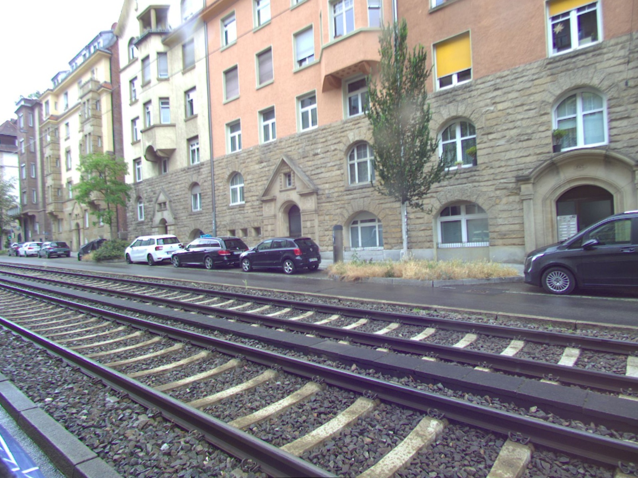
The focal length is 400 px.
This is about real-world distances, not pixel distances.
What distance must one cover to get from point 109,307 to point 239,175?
17.2 metres

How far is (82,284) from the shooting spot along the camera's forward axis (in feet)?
49.7

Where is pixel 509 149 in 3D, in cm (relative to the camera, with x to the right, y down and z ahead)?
(690, -317, 1449)

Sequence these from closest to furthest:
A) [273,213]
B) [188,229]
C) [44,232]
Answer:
[273,213] → [188,229] → [44,232]

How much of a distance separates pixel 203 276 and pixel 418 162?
9281 millimetres

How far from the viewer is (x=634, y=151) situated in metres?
12.3

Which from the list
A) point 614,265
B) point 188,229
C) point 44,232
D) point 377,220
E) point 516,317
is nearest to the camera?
point 614,265

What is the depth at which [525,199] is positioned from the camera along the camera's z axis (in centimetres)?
1415

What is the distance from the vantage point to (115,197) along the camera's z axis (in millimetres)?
27158

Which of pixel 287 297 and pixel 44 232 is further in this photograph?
pixel 44 232

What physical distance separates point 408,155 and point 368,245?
6.88 metres

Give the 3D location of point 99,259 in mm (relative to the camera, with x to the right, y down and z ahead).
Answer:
(-14674, 1309, 26454)

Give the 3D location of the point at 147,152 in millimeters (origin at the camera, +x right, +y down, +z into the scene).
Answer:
(-13077, -6388, 30139)

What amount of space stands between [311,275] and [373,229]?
5.12 metres

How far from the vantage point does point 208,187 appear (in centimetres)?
2657

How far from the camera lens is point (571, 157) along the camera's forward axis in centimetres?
1321

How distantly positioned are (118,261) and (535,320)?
24489 millimetres

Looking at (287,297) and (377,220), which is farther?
(377,220)

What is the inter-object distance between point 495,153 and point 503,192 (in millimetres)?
1448

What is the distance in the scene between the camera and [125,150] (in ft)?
113

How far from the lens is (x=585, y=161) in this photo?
1303 centimetres

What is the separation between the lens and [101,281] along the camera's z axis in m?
15.3
